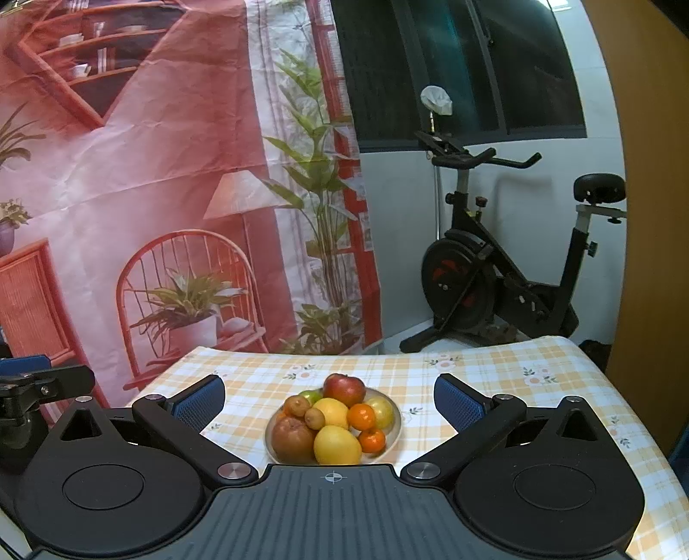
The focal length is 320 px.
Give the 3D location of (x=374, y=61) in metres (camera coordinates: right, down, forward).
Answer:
(0.267, -1.425, 1.513)

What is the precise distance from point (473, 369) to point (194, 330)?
70.4 cm

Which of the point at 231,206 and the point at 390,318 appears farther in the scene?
the point at 390,318

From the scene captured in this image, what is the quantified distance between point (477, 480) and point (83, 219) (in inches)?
33.83

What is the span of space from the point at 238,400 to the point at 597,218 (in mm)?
1406

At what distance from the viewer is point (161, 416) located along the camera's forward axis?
0.07m

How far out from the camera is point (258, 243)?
919 millimetres

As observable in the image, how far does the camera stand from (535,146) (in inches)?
42.57

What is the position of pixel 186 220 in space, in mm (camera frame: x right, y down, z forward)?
(-376, -213, 770)

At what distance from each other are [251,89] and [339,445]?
954mm

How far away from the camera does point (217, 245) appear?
83.9 cm

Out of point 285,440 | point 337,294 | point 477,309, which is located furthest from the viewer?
point 477,309

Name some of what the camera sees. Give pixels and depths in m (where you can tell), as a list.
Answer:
- duller brownish-red apple [293,440]: 0.375 m
- red apple [343,389]: 0.458 m
- printed red backdrop [151,172]: 0.681 m
- green fruit [311,395]
- black exercise bike [495,276]: 1.262 m
- big yellow lemon [337,445]: 0.354 m

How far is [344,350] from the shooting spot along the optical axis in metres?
1.20

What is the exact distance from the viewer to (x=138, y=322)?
0.73 metres

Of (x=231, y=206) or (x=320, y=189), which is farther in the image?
(x=320, y=189)

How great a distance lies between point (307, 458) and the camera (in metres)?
0.37

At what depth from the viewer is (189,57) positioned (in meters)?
0.65
